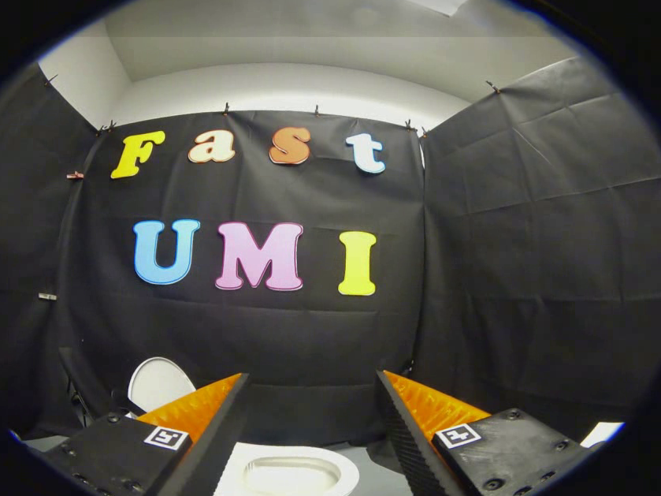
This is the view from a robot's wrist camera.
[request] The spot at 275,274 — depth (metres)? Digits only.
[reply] 1.06
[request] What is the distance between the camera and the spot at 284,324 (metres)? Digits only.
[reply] 1.03
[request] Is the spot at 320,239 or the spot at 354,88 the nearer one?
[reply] spot at 320,239
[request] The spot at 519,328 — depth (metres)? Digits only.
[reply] 0.72
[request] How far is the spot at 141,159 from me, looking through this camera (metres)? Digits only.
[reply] 0.96
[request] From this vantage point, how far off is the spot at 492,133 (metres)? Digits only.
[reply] 0.90
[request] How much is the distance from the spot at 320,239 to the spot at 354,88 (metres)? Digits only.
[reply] 1.46
